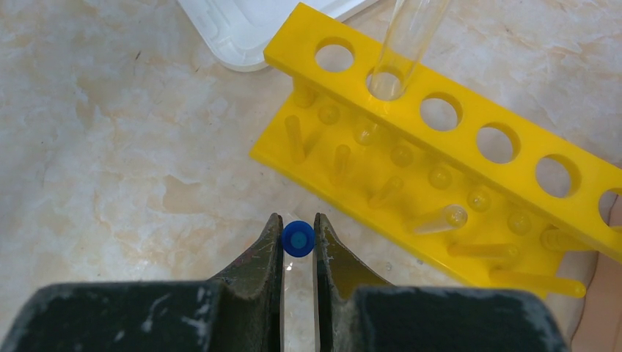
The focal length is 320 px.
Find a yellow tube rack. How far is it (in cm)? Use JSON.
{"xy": [403, 172], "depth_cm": 23.3}
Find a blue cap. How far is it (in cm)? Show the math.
Location: (296, 236)
Endpoints: (298, 221), (298, 257)
Apparent size = 257 - 221 = 36 px
Physical size ~ 1.3 cm
Distance = focal length * physical size / apparent size = 320 * 1.3 / 36 = 11.6 cm
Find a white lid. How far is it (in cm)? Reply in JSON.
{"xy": [236, 23], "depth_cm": 27.0}
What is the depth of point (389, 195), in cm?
22.9
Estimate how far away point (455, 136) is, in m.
0.158
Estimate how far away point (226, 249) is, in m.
0.237
